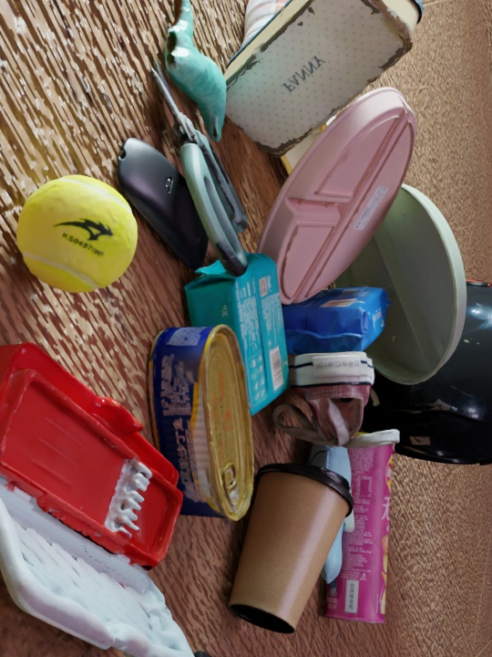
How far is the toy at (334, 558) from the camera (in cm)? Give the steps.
Opposite edges: (315, 445), (331, 582)
True size across the view ~ 14.7 cm
Size in the image = sqrt((331 - 315)**2 + (582 - 445)**2) = 138 px
Focal length ~ 840 px
Depth = focal length * true size / size in the image = 840 * 14.7 / 138 = 89.5 cm
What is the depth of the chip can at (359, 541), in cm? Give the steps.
Opposite edges: (368, 433), (354, 620)
True size across the view ~ 21.8 cm
Size in the image = sqrt((368 - 354)**2 + (620 - 433)**2) = 188 px
Depth = focal length * true size / size in the image = 840 * 21.8 / 188 = 97.4 cm
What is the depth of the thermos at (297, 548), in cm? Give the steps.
Opposite edges: (310, 464), (273, 631)
True size across the view ~ 15.1 cm
Size in the image = sqrt((310 - 273)**2 + (631 - 464)**2) = 171 px
Depth = focal length * true size / size in the image = 840 * 15.1 / 171 = 74.2 cm
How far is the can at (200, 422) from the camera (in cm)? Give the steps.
Opposite edges: (194, 327), (208, 515)
True size across the view ~ 14.1 cm
Size in the image = sqrt((208 - 194)**2 + (515 - 327)**2) = 189 px
Depth = focal length * true size / size in the image = 840 * 14.1 / 189 = 62.7 cm
